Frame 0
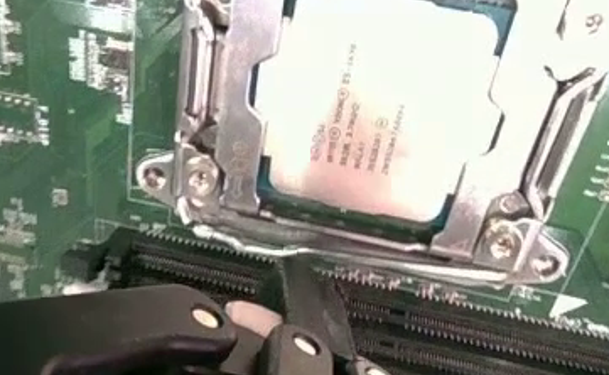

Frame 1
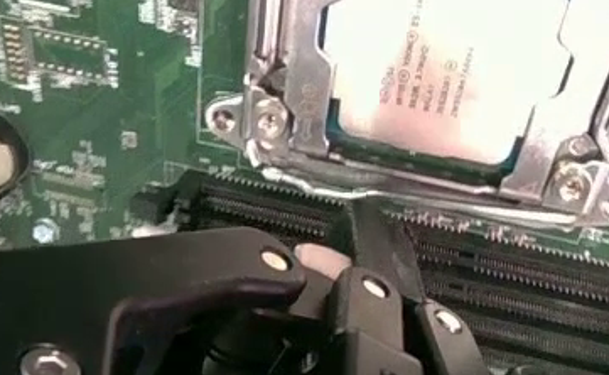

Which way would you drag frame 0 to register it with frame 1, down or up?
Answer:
up
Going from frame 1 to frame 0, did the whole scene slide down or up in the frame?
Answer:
down
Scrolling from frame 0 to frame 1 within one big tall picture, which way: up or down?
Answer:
down
